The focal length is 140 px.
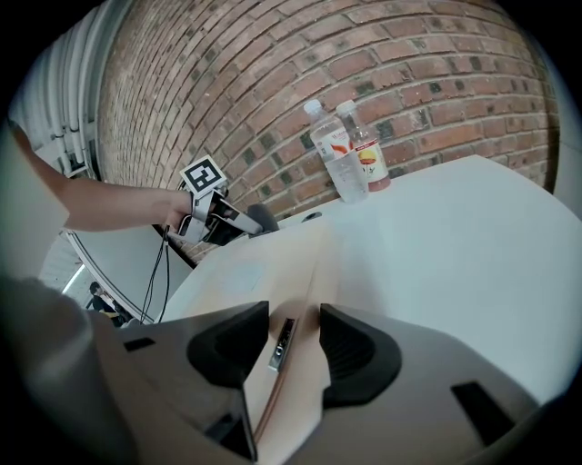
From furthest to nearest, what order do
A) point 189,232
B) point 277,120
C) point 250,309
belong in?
point 277,120, point 189,232, point 250,309

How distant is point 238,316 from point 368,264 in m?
0.16

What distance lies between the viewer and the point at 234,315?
76mm

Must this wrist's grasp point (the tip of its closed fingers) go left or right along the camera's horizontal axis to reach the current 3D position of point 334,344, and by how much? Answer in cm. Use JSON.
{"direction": "right", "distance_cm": 3.6}

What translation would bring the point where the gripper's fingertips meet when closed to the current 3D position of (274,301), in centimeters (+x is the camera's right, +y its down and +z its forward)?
(-1.1, 1.0, 1.6)

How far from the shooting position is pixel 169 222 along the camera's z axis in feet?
0.66

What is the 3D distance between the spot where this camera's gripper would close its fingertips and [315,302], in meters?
0.03

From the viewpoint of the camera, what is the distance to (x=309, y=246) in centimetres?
15.5

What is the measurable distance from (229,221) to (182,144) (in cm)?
47.5

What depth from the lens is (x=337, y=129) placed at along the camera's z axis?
8.27 inches

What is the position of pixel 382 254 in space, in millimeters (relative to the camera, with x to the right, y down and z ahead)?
(120, 26, 164)

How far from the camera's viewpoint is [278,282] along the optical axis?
13.6 centimetres

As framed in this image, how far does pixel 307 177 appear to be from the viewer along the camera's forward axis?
14.67 inches

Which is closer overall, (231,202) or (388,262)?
(388,262)

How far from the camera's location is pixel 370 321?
0.07m

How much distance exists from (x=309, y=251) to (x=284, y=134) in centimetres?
32.9

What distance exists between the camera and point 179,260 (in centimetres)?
88.4

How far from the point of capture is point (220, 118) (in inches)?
12.29

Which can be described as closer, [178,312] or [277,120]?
[277,120]

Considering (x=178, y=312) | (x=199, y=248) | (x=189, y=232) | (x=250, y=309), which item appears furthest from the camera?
(x=199, y=248)

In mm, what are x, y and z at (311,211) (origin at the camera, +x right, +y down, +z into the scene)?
(55, -70, 395)

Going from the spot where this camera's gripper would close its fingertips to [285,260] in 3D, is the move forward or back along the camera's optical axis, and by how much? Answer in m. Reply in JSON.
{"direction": "forward", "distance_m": 0.048}

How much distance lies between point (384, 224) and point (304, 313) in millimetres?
186

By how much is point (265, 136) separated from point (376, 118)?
285mm

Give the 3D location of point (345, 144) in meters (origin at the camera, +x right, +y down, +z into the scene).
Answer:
(0.098, -0.171, 0.222)

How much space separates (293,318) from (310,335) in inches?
0.82

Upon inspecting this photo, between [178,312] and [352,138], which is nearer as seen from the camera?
[352,138]
